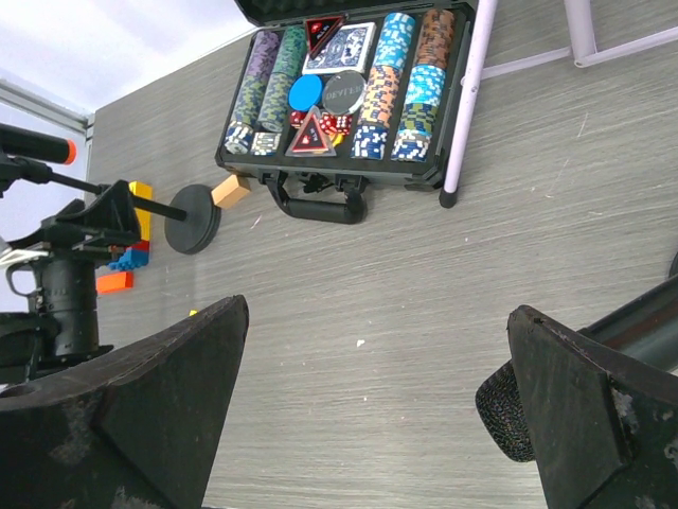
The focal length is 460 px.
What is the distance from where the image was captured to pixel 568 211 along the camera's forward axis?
0.438 m

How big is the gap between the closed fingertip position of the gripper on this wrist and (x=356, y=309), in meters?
0.402

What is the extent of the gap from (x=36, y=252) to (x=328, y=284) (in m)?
0.314

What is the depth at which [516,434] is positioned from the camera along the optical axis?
201 millimetres

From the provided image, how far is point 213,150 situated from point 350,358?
41.3 centimetres

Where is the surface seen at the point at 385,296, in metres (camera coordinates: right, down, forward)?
(0.054, 0.049, 0.531)

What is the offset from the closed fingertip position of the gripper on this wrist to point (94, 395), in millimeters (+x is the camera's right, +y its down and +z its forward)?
(-50, 5, -73)

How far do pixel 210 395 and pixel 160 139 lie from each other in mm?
793

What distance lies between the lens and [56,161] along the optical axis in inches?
22.87

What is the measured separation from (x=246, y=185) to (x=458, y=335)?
0.377 metres

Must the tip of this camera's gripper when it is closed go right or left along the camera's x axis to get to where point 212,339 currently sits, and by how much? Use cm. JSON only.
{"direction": "left", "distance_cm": 4.5}

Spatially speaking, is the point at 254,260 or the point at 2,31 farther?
the point at 2,31

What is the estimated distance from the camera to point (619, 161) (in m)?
0.420

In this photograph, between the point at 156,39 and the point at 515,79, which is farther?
the point at 156,39

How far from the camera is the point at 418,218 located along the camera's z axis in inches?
20.72

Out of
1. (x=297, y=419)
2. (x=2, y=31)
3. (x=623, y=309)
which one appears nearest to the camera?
(x=623, y=309)

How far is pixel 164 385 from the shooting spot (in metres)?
0.098

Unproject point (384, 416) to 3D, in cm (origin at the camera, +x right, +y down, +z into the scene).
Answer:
(5.0, 17.8, 50.2)

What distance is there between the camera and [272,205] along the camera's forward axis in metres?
0.654

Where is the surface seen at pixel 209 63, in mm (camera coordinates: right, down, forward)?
(-218, -324, 799)

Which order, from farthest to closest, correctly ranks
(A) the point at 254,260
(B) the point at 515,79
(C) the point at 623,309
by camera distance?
(A) the point at 254,260 → (B) the point at 515,79 → (C) the point at 623,309

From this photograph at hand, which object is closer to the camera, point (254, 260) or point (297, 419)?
point (297, 419)

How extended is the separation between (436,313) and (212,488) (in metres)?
0.383

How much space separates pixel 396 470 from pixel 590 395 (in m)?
0.446

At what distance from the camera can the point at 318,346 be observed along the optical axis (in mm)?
567

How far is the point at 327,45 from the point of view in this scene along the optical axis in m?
0.576

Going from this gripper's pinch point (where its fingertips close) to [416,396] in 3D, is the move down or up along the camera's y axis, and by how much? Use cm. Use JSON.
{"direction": "down", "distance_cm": 13.5}
